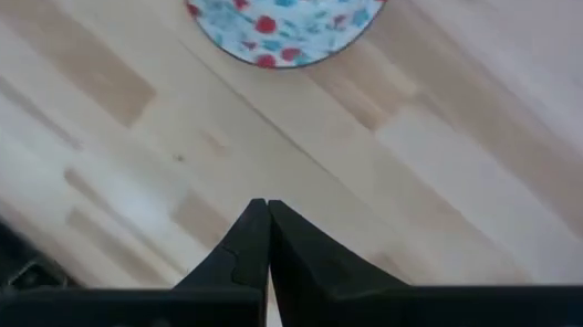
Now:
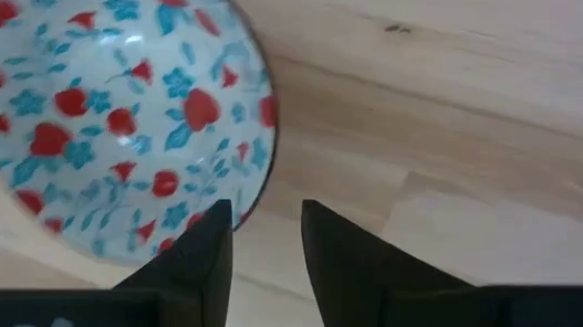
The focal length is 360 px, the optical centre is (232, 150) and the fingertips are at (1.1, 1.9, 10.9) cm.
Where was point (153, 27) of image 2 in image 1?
out of view
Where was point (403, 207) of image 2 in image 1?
[405, 113]
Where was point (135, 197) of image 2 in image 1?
[244, 24]
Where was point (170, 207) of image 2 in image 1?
[266, 40]
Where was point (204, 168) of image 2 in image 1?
[298, 26]
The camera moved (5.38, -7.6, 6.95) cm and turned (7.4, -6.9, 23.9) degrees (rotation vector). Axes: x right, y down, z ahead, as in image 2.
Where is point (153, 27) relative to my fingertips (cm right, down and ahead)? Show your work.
In image 1: out of view, so can't triangulate
Estimated depth ~ 15.7 cm
Right of the camera = (x - centre x) * depth / focal length = (153 - 232) * 15.7 / 360 = -3.4 cm
Down from the camera = (y - centre y) * depth / focal length = (27 - 150) * 15.7 / 360 = -5.4 cm
From the fingertips = (right, down, depth) - fingertips = (-3.4, -5.4, 15.7) - (1.1, 1.9, 10.9) = (-4.5, -7.3, 4.8) cm
Would closing now pinch that exact spot? no
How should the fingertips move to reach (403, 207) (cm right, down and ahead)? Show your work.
In image 1: (405, 113)
Lens distortion: small
Without the rotation = (405, 113) rotated by (-7.4, 6.9, -23.9) degrees = (435, 78)
Disparity in y = 78 - 207 = -129 px
Pixels from centre = 78 - 150 = -72 px
Depth = (focal length * move down - pixels from centre * move ahead) / disparity = (360 * (-7.6) - (-72) * 6.95) / (-129) = (-2736 - (-500.4)) / (-129) = -2235.6 / (-129) = 17.3 cm
Right of the camera = (x - centre x) * depth / focal length = (403 - 232) * 17.3 / 360 = 8.2 cm
Down from the camera = (y - centre y) * depth / focal length = (207 - 150) * 17.3 / 360 = 2.7 cm
From the fingertips = (right, down, depth) - fingertips = (8.2, 2.7, 17.3) - (1.1, 1.9, 10.9) = (7.1, 0.8, 6.4) cm
Would closing now pinch that exact spot? no
